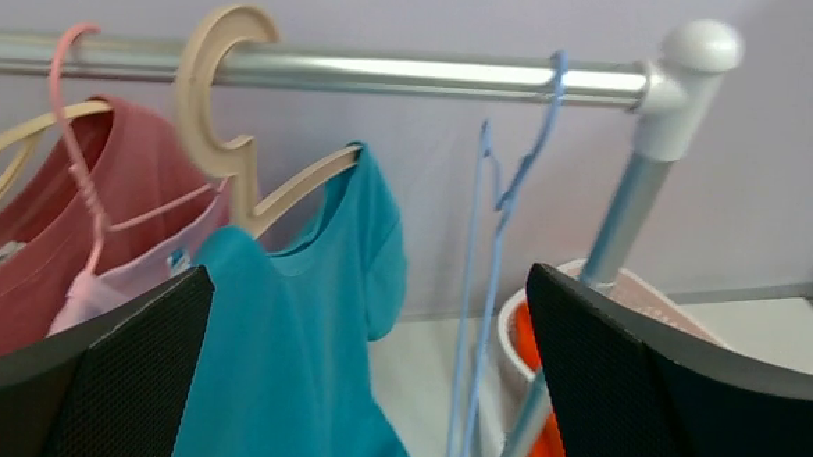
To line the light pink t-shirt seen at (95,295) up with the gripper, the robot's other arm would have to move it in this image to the right.
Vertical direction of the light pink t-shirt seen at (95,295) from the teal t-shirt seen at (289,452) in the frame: up
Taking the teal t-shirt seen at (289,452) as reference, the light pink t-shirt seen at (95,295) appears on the left side in the photo.
